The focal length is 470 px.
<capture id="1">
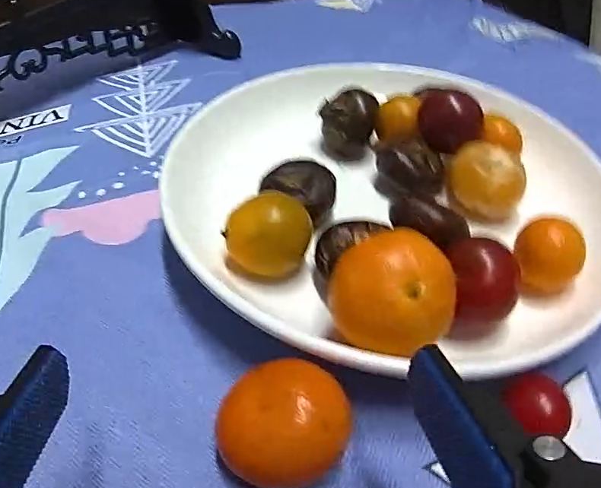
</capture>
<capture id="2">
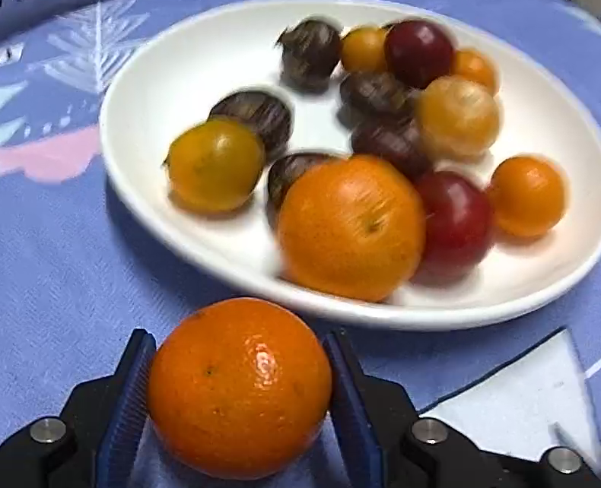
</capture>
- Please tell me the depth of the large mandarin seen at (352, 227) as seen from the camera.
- 130 millimeters
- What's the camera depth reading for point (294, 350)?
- 104 millimeters
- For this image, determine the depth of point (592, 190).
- 193 millimeters
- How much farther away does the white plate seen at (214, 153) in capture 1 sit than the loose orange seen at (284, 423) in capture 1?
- 128 millimeters
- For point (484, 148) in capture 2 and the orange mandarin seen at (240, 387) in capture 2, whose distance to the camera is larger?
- Point (484, 148) in capture 2
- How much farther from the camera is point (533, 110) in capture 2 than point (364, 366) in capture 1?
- 101 millimeters
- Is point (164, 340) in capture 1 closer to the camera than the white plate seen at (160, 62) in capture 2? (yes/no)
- Yes
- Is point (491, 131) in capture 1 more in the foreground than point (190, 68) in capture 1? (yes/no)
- Yes
